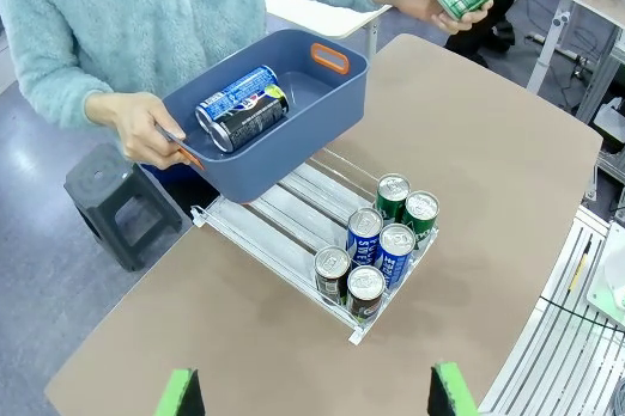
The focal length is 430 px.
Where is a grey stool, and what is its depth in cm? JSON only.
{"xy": [103, 182], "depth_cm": 145.9}
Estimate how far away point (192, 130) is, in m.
0.64
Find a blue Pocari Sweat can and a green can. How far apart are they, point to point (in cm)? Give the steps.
Blue Pocari Sweat can: at (366, 224), depth ≈ 61.7 cm
Green can: at (423, 207), depth ≈ 62.3 cm
Gap across the image ≈ 8.9 cm
Depth gap = 62.3 − 61.7 = 0.6 cm
Total distance = √(gap across the image² + depth gap²) = √(8.9² + 0.6²) = 8.9 cm
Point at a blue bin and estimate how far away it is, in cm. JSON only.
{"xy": [321, 74], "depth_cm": 68.4}
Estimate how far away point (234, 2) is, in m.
0.69
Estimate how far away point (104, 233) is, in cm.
151.4
